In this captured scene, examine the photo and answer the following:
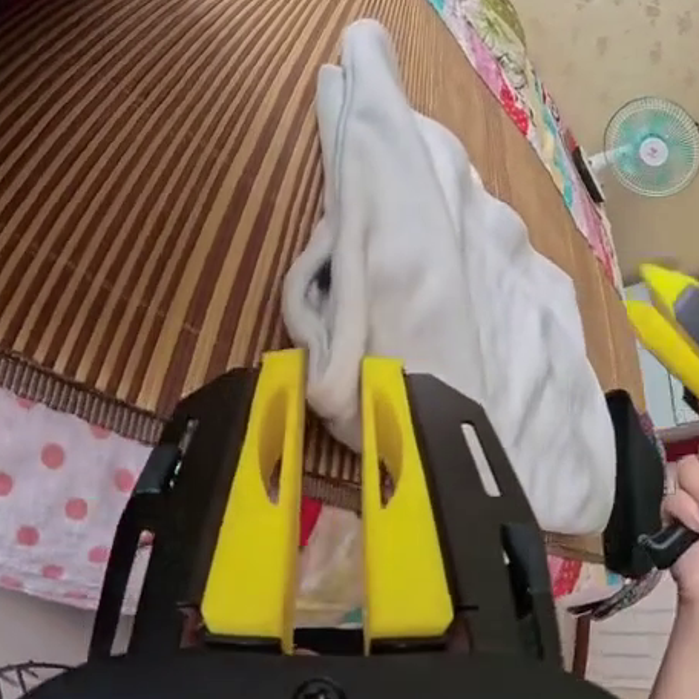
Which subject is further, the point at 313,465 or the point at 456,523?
the point at 313,465

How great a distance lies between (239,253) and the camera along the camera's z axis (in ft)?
0.674

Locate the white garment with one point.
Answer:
(440, 273)

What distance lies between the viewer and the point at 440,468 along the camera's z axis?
0.086m

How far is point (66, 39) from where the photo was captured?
156mm

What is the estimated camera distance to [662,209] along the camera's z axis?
1.661m

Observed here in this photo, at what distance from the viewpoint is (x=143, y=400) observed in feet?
0.500

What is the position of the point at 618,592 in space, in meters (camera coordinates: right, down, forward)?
(0.591, 0.521, 0.749)

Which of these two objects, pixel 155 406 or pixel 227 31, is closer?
pixel 155 406

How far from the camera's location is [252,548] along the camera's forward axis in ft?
0.228

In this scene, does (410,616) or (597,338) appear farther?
(597,338)

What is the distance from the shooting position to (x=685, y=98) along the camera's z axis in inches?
47.92

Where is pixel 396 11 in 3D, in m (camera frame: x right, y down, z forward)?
(0.068, -0.470, 0.497)

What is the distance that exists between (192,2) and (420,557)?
33.0 centimetres

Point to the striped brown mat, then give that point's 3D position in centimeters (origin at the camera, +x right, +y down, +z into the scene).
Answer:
(134,150), at (-9.9, -9.2, 17.4)

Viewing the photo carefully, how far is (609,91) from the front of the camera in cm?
130.2

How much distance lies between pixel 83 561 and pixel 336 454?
0.125 metres

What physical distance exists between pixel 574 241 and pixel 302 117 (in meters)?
0.831

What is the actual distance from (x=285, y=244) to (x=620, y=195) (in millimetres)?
2002
